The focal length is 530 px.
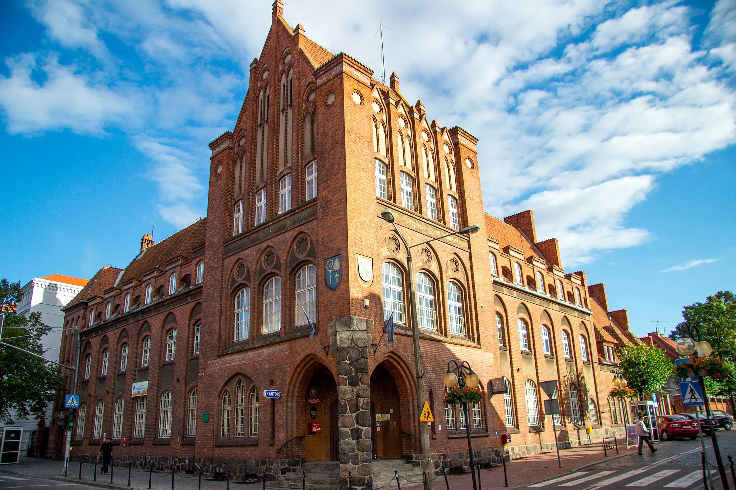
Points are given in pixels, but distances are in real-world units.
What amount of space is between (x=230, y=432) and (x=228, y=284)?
652cm

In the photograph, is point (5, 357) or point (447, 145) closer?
point (447, 145)

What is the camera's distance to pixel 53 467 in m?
30.5

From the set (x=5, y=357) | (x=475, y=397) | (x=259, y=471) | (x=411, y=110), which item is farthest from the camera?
(x=5, y=357)

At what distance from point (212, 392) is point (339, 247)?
9601 millimetres

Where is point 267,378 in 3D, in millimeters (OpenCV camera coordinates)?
(-3900, 5223, 20641)

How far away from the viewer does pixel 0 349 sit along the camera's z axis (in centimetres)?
3338

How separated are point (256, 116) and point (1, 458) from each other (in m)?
27.6

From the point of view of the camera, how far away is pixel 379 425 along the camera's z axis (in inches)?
805

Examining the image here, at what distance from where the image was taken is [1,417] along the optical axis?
34812mm

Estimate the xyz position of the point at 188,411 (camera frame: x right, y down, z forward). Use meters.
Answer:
(-8.97, 8.35, 26.53)

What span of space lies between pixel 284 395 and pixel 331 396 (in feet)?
6.78

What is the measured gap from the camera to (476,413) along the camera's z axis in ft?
74.8

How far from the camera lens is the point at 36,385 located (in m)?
34.5

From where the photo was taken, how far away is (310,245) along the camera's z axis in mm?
20797

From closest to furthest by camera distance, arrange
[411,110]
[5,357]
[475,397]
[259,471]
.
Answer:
[475,397] < [259,471] < [411,110] < [5,357]

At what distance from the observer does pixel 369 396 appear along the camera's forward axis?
17.6 m

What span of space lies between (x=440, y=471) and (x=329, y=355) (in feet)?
19.6

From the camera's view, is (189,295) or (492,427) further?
(189,295)

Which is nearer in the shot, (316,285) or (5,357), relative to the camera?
(316,285)

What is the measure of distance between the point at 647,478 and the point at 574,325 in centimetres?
2157

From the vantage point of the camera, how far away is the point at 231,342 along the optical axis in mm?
23672

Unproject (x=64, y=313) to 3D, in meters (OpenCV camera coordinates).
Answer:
(-28.38, 6.45, 49.53)
